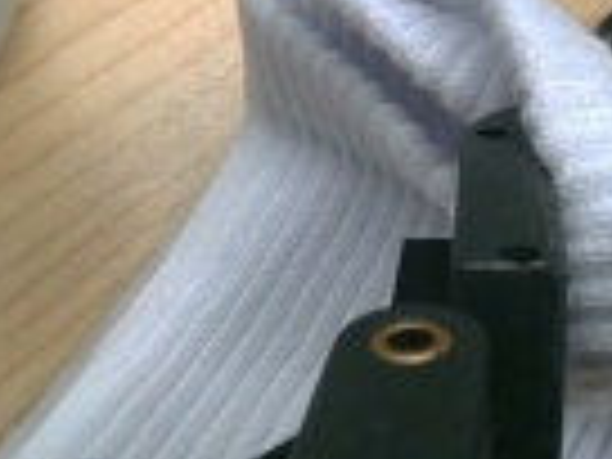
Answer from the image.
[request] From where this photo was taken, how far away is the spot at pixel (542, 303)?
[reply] 0.079 meters.
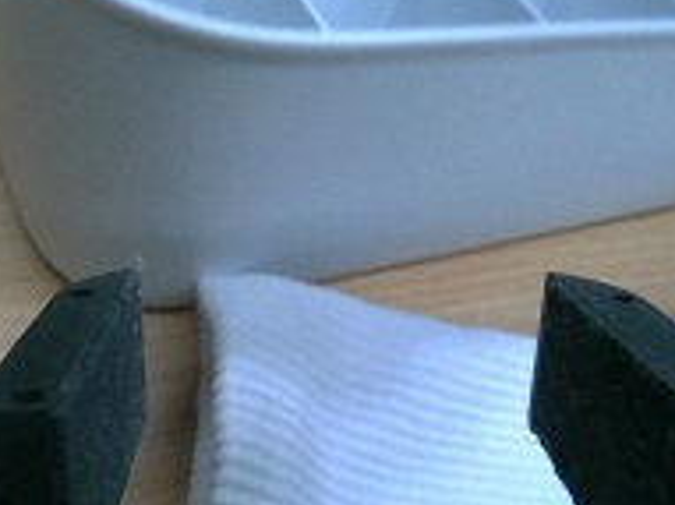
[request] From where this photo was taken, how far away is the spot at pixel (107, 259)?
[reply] 0.186 meters.
